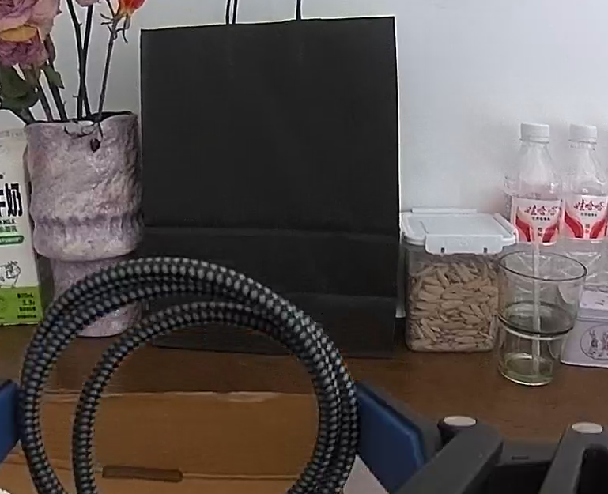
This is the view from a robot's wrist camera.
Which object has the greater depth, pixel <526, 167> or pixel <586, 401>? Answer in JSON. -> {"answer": "pixel <526, 167>"}
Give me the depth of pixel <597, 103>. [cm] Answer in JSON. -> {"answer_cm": 61.6}
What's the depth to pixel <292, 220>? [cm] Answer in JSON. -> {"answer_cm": 57.1}
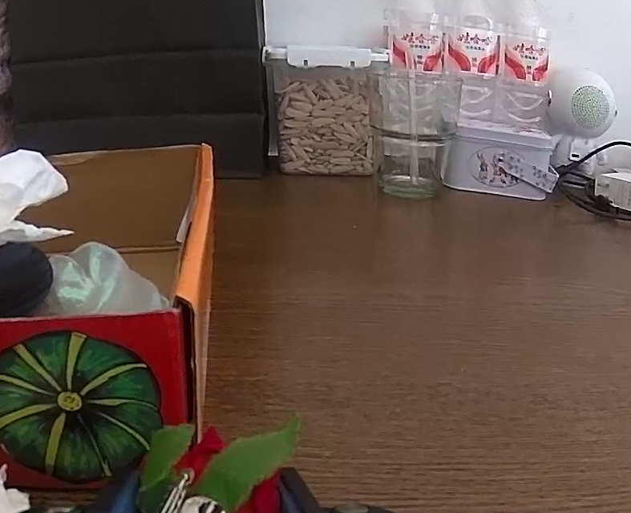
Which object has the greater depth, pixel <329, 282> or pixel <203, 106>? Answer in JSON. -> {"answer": "pixel <203, 106>"}
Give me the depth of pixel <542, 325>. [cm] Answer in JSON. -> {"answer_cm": 32.1}
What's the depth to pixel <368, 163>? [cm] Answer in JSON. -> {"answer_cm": 59.2}
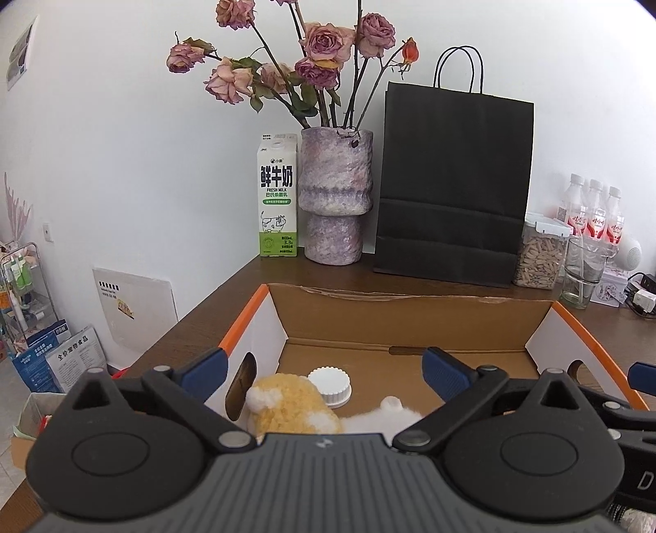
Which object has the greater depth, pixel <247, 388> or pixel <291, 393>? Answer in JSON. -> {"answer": "pixel <247, 388>"}
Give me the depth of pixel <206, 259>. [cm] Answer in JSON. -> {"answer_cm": 76.4}
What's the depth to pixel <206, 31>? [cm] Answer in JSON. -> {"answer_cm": 52.3}
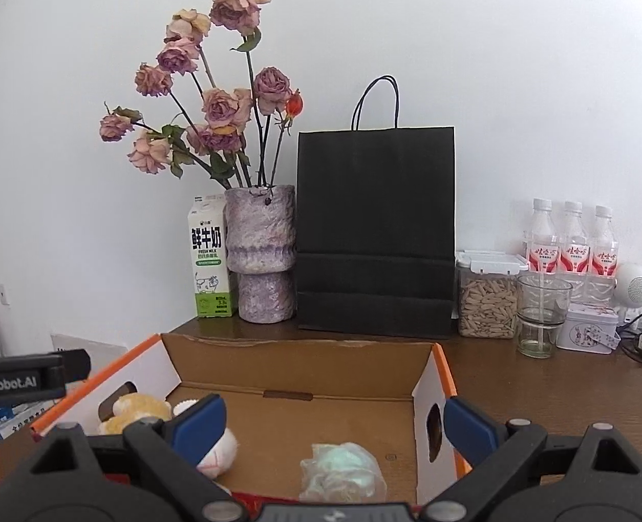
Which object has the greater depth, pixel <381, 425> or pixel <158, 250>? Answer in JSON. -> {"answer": "pixel <158, 250>"}
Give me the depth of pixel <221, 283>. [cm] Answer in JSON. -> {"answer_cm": 71.4}
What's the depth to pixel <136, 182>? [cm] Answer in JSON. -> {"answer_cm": 85.2}
